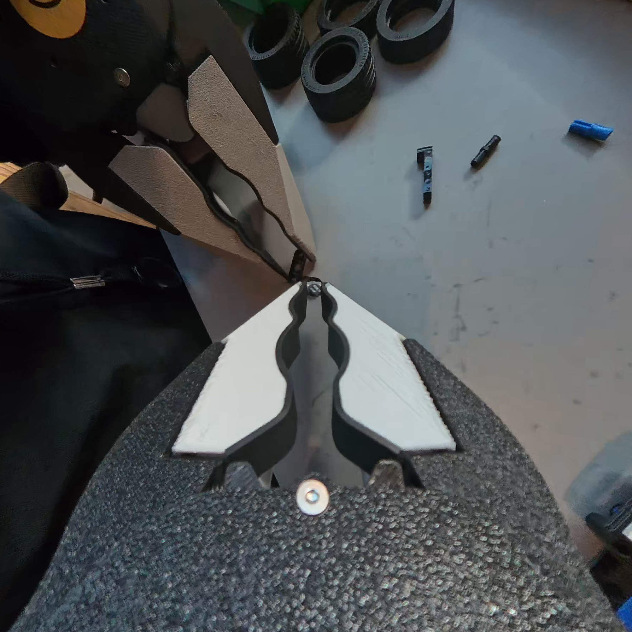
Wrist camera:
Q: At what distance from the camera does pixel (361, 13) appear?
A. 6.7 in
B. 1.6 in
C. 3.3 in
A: A
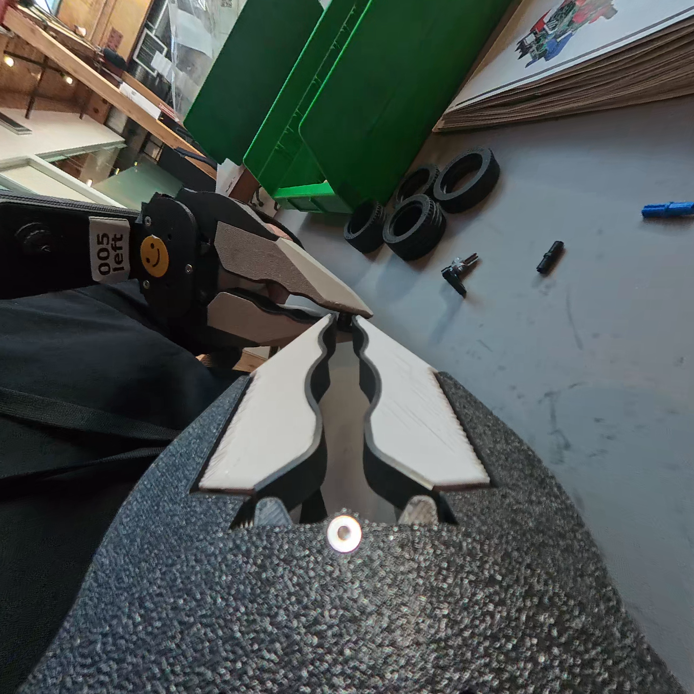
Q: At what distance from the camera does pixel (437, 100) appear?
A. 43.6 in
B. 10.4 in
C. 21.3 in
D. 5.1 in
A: B
